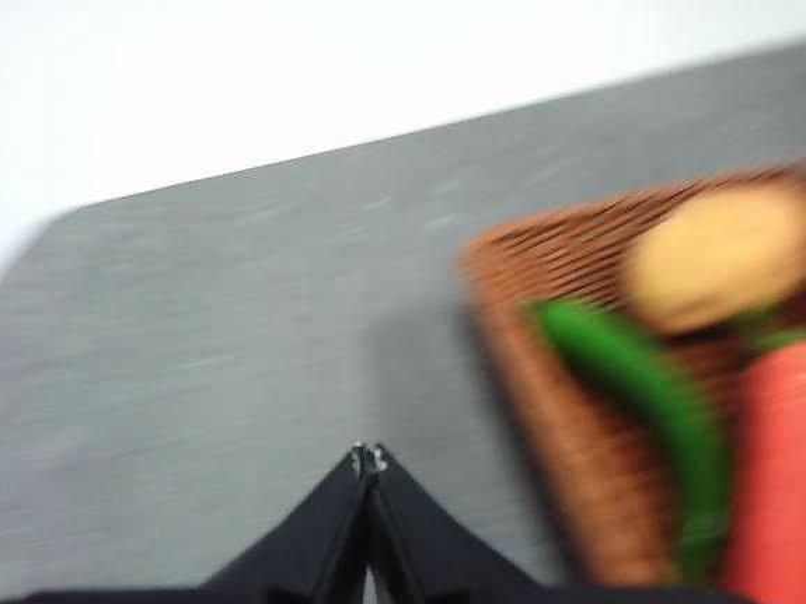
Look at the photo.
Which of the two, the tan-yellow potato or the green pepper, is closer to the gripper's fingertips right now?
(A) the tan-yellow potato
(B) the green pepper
(B) the green pepper
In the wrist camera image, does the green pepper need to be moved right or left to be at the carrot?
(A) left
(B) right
(B) right
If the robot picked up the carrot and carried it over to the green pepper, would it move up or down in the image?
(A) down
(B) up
(B) up
